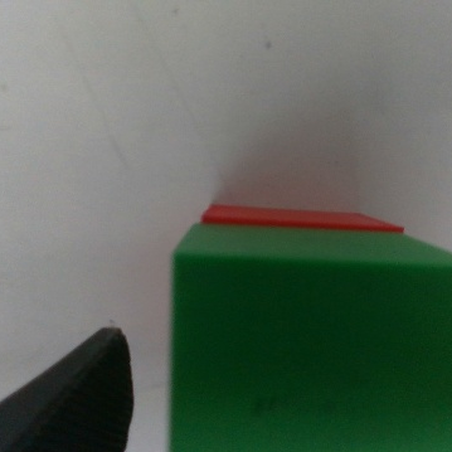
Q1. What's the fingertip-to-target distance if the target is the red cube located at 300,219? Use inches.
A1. Roughly 2.4 inches

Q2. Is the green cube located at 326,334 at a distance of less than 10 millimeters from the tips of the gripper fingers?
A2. Nope

